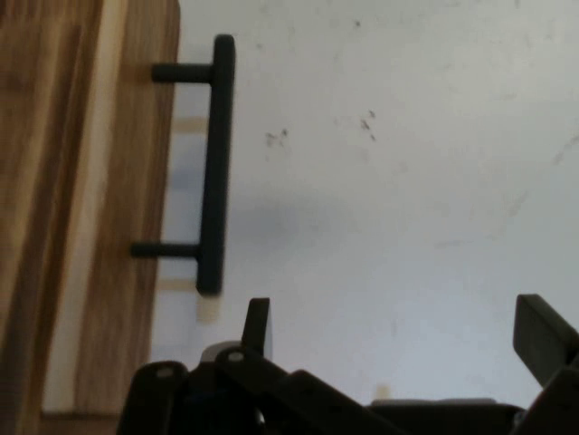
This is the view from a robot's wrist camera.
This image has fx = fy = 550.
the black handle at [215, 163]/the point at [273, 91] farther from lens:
The point at [273, 91].
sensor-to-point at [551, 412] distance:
3.9 inches.
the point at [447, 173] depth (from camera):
16.1 inches.
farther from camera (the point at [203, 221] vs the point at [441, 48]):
The point at [441, 48].
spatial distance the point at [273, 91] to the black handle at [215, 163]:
4.9 inches.
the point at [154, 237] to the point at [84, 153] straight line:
4.0 inches.
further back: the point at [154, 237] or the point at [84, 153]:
The point at [154, 237].
